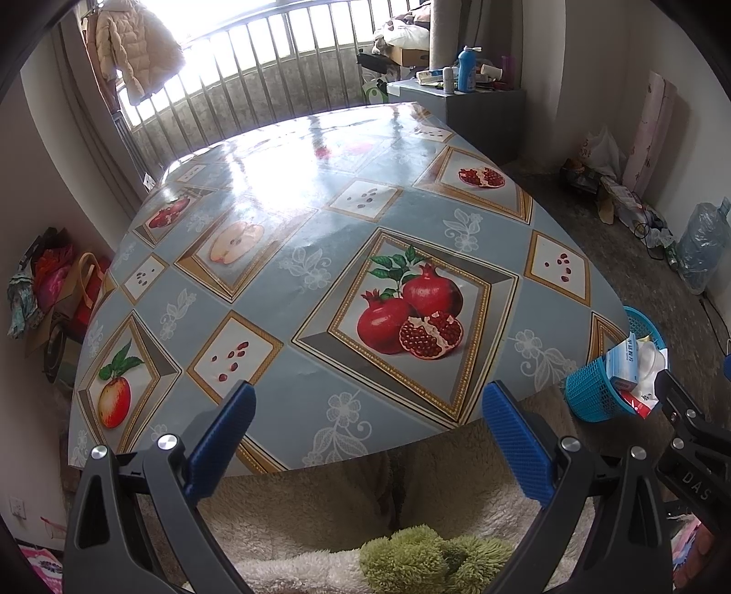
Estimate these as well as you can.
How far is the point at column 214, row 502 from me, looking through this camera?
Answer:
Approx. 153 mm
Estimate how far from the lens the point at column 197, row 119 is.
Answer:
Approx. 1545 mm
Give a pixel on any table, and its distance along the optical axis in mm.
Answer:
column 320, row 256, 246 mm
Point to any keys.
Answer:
Keys not found
